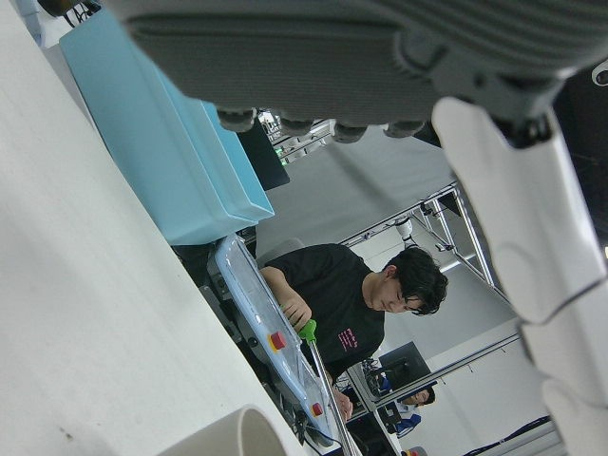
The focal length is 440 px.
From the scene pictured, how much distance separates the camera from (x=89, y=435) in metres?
0.238

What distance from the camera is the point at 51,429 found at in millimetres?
216

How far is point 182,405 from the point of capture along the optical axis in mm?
344

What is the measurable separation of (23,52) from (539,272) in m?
0.452

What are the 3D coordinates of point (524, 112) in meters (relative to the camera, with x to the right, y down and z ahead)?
(0.035, -0.018, 0.069)

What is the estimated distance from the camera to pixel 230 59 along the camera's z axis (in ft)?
0.262

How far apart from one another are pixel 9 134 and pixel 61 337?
0.503 feet

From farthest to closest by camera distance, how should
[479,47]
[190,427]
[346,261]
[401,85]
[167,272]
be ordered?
[346,261] → [167,272] → [190,427] → [401,85] → [479,47]

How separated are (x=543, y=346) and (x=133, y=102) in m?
0.479

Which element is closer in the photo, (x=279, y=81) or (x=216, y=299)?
(x=279, y=81)

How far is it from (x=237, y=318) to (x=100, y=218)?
0.980 feet

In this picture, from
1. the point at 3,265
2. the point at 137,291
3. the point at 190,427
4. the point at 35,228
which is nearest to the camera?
the point at 3,265

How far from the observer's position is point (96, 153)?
425 millimetres

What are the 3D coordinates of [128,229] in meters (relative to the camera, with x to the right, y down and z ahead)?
(-0.164, 0.003, 0.408)

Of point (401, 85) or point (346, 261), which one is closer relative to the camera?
point (401, 85)

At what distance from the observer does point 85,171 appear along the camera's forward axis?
0.385 metres

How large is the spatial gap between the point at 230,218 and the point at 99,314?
21.4 centimetres

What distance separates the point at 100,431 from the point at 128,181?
294 mm

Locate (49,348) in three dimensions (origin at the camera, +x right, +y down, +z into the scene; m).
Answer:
(-0.141, 0.067, 0.242)

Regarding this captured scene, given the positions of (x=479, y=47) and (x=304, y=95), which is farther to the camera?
(x=304, y=95)

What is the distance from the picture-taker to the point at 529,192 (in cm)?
7.4

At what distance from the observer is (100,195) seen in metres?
0.390

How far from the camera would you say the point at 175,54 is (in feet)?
0.262
